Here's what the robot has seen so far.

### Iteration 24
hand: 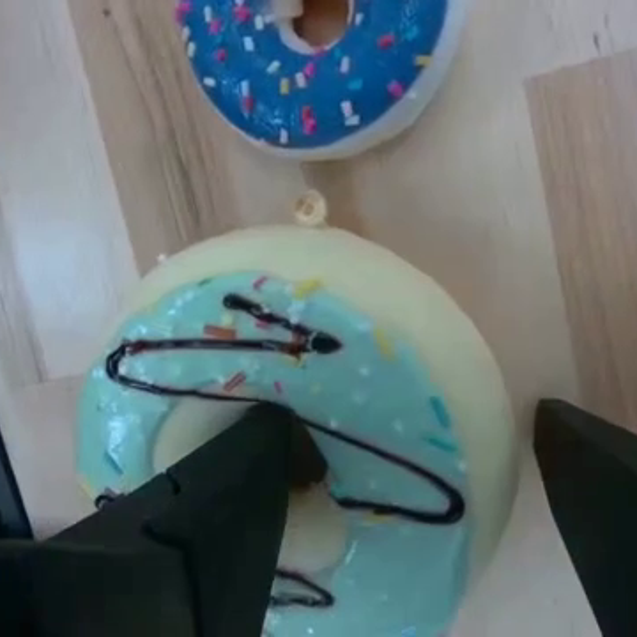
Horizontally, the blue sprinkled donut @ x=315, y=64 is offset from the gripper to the left.

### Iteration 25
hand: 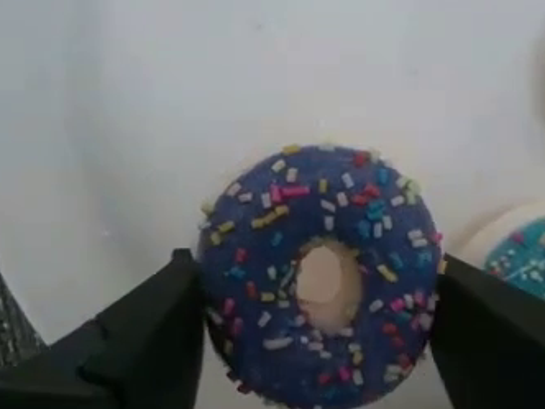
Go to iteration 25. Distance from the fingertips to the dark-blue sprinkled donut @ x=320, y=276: 0.016 m.
